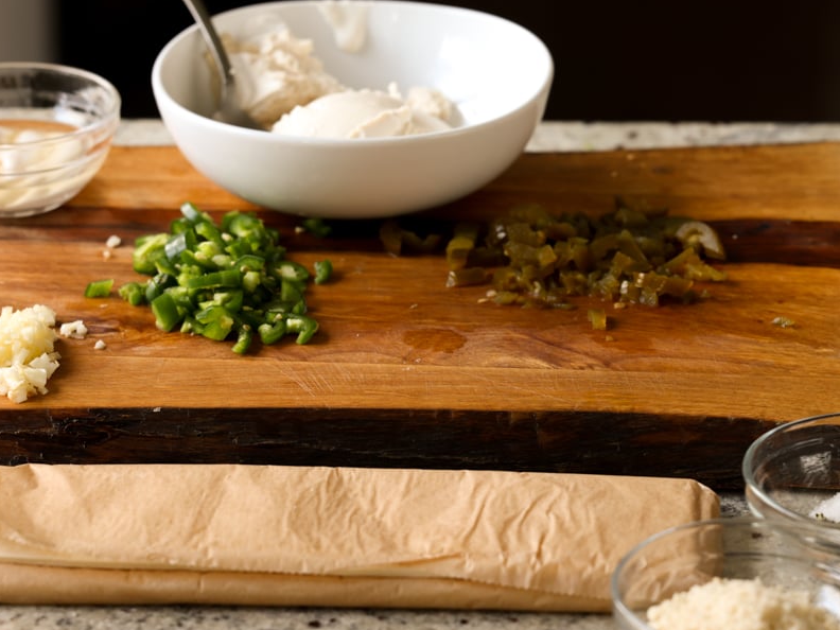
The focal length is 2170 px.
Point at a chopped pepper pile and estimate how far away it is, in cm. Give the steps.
Pixel: (573, 257)
Opposite edges: (385, 246), (721, 259)
Span in the image = √((721 - 385)² + (259 - 246)²) = 336 px
Real span ≈ 13.0 cm
Depth = focal length × real span / span in the image = 2170 × 13.0 / 336 = 84.0 cm
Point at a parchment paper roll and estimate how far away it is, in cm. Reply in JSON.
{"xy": [299, 535], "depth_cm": 69.6}
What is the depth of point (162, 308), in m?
0.80
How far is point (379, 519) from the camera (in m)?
0.70
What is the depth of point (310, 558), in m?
0.69
